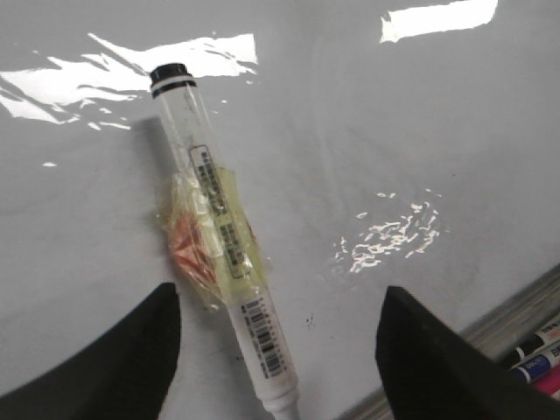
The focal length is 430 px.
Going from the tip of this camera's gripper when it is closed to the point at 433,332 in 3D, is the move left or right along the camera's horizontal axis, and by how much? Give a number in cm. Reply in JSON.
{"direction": "right", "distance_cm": 3.2}

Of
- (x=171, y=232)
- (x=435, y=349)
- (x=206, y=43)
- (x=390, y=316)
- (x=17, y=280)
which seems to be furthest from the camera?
(x=206, y=43)

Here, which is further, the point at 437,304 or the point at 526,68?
the point at 526,68

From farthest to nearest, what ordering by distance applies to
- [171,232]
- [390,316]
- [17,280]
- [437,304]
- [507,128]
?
[507,128] > [437,304] > [171,232] > [17,280] > [390,316]

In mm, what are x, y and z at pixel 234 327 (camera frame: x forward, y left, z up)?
(145, 15, -45)

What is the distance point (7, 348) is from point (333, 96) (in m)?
0.16

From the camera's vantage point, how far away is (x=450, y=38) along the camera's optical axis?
0.26 metres

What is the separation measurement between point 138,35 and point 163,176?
0.177ft

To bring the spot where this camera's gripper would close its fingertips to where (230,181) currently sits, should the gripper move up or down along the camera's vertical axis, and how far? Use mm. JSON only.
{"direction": "up", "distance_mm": 37}

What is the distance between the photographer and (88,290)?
13.5 centimetres

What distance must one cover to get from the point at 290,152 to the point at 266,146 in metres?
0.01

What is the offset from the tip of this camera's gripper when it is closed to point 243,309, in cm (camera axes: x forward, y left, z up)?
(2.7, 1.2, -0.6)

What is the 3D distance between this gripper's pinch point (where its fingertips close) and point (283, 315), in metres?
0.05

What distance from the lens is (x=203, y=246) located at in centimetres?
14.4

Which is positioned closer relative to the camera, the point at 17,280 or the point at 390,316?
the point at 390,316

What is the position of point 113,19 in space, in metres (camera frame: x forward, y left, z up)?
(0.158, 0.061, 0.063)

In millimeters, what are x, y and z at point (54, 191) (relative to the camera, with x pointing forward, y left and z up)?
(138, 72, 0)

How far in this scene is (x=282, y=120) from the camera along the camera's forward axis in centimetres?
18.2

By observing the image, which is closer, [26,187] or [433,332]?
[433,332]

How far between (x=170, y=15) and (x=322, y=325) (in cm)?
13.4

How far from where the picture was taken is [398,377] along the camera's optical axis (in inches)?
3.87

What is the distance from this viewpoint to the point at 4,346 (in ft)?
0.41

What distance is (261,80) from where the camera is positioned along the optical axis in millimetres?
181

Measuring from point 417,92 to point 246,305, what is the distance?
0.510ft

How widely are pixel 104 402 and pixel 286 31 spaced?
16.7cm

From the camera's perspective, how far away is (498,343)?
0.692 ft

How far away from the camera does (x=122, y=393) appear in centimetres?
7.4
